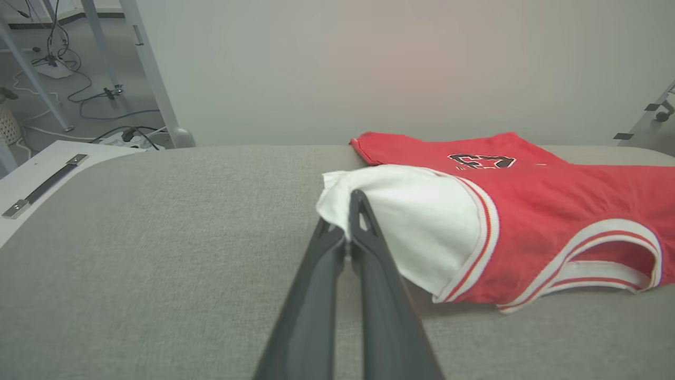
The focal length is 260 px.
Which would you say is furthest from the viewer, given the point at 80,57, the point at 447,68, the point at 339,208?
the point at 80,57

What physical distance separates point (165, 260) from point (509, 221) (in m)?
0.27

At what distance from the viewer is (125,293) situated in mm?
198

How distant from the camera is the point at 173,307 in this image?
19.2 centimetres

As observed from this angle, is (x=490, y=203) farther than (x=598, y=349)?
No

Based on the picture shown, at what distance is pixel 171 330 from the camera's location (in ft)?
0.59

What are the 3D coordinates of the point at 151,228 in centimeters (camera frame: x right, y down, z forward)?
(-18.2, 4.7, 24.6)

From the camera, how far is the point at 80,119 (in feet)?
3.43

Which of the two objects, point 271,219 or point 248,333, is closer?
point 248,333

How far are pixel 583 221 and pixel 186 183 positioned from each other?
0.38 m

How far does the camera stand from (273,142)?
0.62 meters

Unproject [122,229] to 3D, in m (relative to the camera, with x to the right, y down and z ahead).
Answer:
(-0.210, 0.048, 0.244)

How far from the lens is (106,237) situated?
23.6 centimetres

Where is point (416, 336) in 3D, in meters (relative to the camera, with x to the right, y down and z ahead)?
(0.017, 0.034, 0.055)

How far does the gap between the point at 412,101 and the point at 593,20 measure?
0.37 m

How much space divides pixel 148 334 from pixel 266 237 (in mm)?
110

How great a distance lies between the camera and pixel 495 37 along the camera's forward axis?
487mm

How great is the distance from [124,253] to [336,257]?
0.25 meters

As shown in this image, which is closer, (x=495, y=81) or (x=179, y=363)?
(x=179, y=363)

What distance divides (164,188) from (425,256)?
0.957ft

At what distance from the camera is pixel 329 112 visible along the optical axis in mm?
578

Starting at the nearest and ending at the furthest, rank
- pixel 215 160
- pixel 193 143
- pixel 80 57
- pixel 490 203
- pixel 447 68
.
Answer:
1. pixel 490 203
2. pixel 215 160
3. pixel 447 68
4. pixel 193 143
5. pixel 80 57

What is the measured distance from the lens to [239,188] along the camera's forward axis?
0.966 feet
